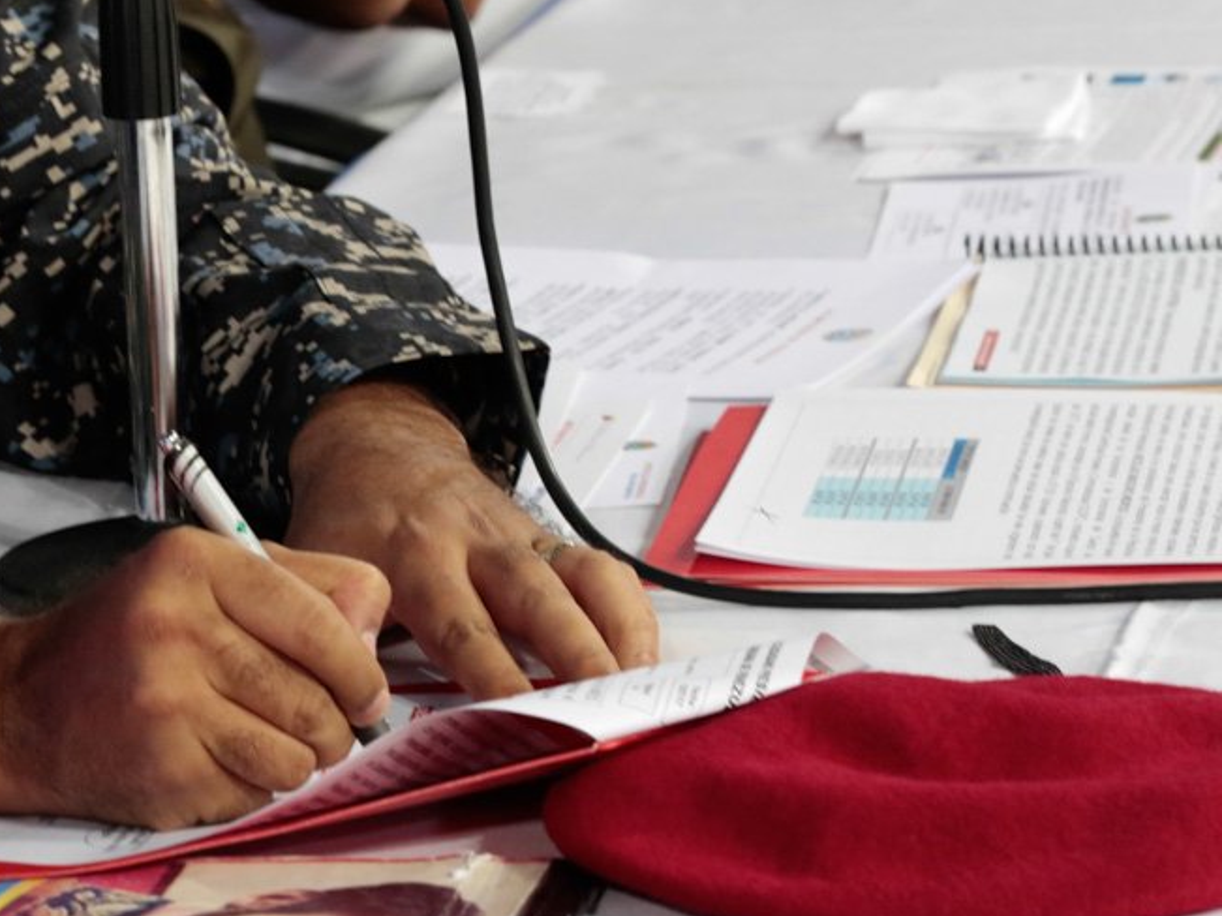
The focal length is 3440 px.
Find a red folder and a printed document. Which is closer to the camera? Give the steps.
Red folder: pixel (430, 757), depth ≈ 88.6 cm
Printed document: pixel (710, 314), depth ≈ 128.3 cm
Compare the depths: 88.6 < 128.3
Closer to the camera: red folder
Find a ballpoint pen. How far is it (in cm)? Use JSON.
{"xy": [222, 515], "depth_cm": 96.2}
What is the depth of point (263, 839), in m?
0.894
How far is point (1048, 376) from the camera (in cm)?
116.4
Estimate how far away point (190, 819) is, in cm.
90.2
